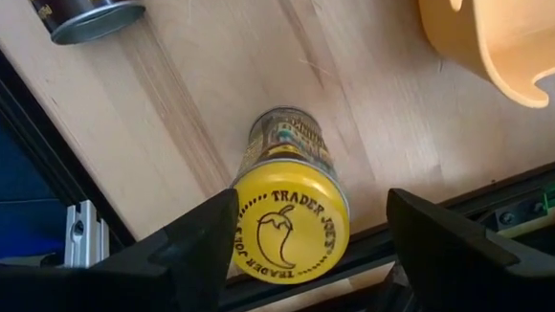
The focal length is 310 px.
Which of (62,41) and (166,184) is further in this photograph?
(166,184)

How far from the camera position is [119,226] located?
240mm

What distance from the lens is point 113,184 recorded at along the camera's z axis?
0.23m

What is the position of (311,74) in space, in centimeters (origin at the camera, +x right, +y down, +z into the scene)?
(2.1, -5.2, 19.6)

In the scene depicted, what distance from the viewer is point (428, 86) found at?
0.648ft

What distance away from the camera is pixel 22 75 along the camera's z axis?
201 millimetres

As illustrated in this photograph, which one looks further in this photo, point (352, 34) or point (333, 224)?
point (352, 34)

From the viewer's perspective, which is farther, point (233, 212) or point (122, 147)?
point (122, 147)

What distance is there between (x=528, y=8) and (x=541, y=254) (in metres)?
0.18

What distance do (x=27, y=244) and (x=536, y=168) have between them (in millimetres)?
532

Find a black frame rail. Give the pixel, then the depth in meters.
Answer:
[517,199], 0.201 meters

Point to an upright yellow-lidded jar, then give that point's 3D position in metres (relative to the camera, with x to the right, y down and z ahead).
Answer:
(290, 229), at (0.005, 0.025, 0.109)

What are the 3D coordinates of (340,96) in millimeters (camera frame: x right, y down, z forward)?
(41, -39, 201)

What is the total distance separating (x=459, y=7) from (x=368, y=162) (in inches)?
4.53

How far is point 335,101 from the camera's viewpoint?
0.20 metres

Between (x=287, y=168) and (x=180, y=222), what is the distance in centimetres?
4.1

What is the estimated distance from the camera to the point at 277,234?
0.360 ft

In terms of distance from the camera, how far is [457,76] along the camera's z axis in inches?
7.67

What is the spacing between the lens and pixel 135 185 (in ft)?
0.75
